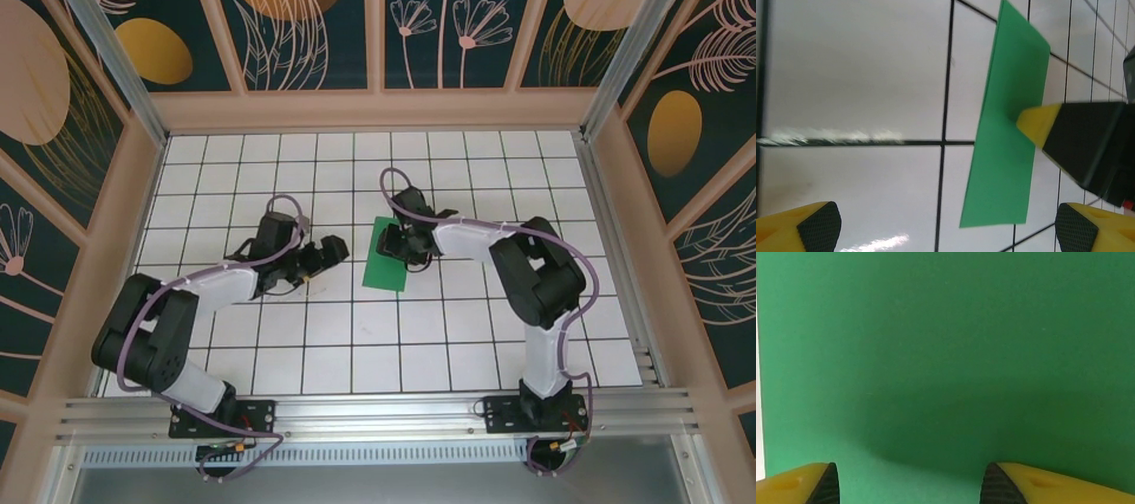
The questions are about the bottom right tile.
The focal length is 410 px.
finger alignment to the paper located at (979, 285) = right 1.3 centimeters / up 4.3 centimeters
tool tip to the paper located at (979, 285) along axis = 1.3 centimeters
